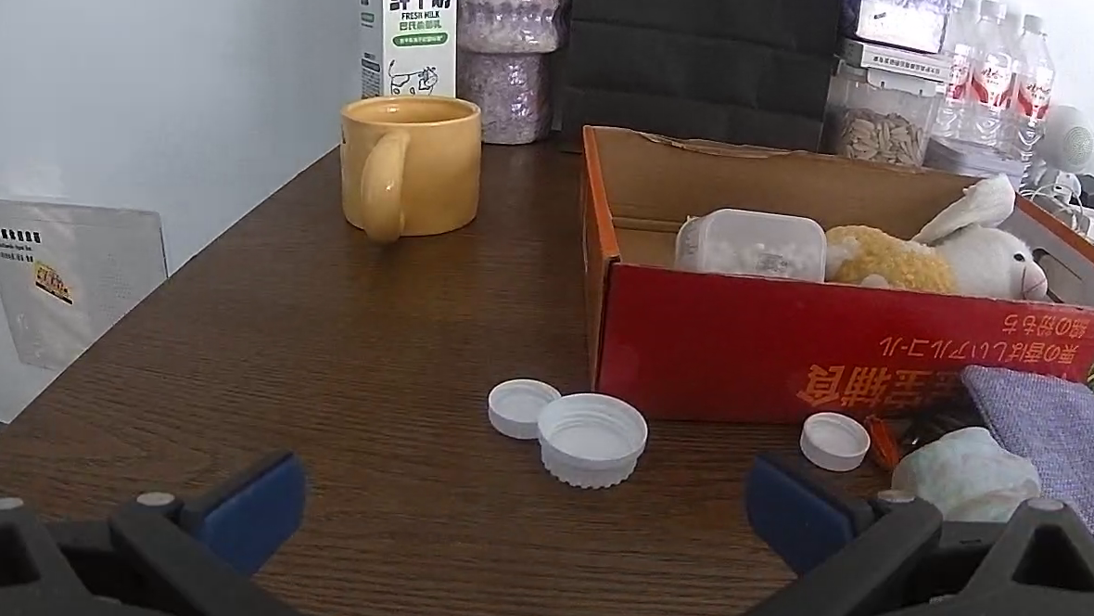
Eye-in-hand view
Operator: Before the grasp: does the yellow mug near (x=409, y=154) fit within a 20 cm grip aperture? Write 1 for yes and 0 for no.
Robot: 1
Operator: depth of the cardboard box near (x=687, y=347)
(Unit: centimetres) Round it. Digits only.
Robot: 26
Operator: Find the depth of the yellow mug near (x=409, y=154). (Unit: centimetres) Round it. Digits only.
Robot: 42
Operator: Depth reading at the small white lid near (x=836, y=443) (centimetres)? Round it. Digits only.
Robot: 26
